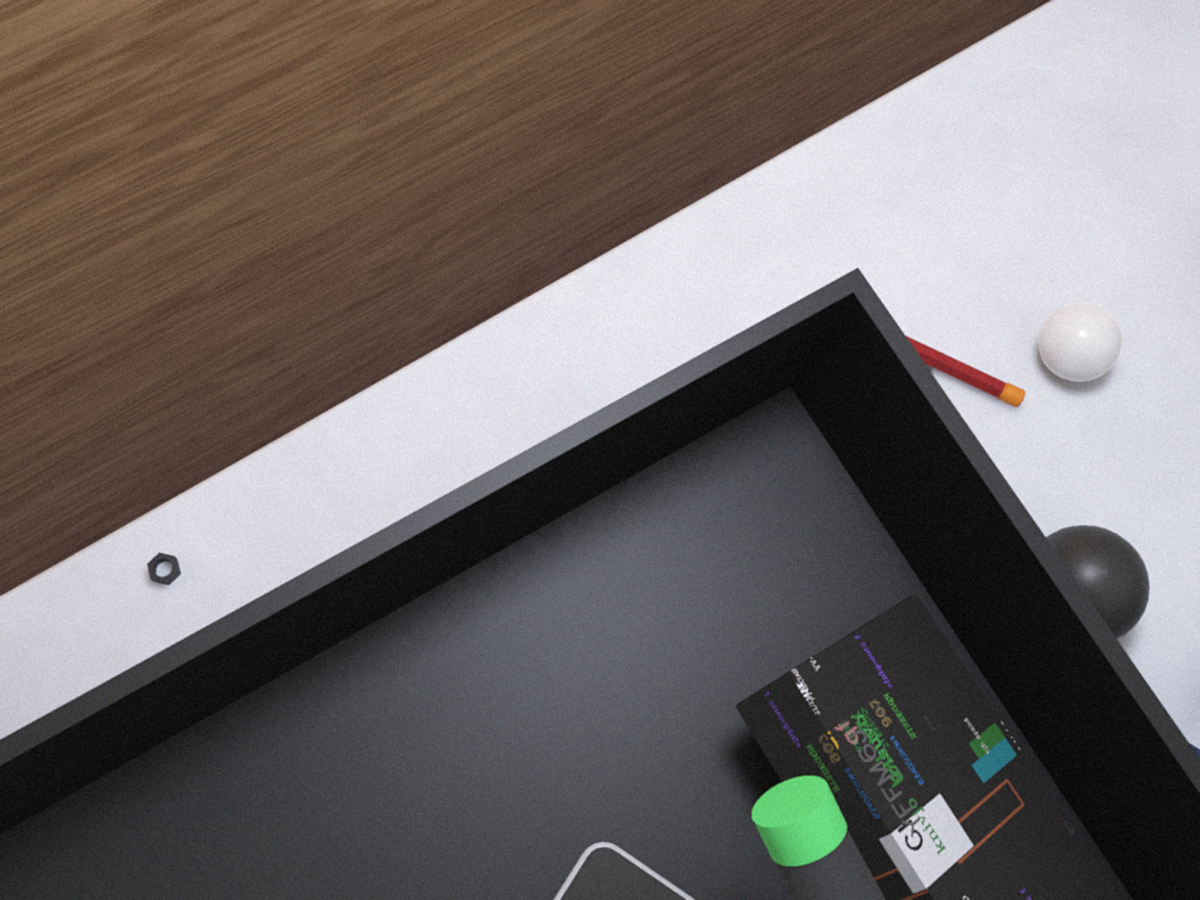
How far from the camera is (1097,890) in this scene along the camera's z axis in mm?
594

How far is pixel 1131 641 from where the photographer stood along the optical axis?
671mm

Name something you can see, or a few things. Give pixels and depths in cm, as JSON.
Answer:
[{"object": "nut", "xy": [157, 561], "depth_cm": 63.3}]

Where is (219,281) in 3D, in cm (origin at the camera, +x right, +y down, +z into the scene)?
(-27.4, -12.1, 99.5)

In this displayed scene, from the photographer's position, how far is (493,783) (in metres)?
0.620

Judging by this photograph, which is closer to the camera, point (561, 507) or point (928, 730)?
point (928, 730)

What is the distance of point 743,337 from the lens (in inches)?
22.38

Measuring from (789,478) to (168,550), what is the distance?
297mm

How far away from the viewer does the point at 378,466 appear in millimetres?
661

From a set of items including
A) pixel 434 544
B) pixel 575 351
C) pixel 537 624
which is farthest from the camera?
pixel 575 351

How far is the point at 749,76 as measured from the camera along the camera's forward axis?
49.11 inches

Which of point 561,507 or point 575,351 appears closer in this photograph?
point 561,507

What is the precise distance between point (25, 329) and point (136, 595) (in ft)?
1.120

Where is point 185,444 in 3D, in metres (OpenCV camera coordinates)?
(-0.366, -0.005, 1.218)

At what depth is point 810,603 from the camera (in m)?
0.659

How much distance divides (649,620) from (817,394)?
0.135 meters

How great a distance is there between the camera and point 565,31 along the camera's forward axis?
3.199 feet

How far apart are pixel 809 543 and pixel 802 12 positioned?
26.69 inches
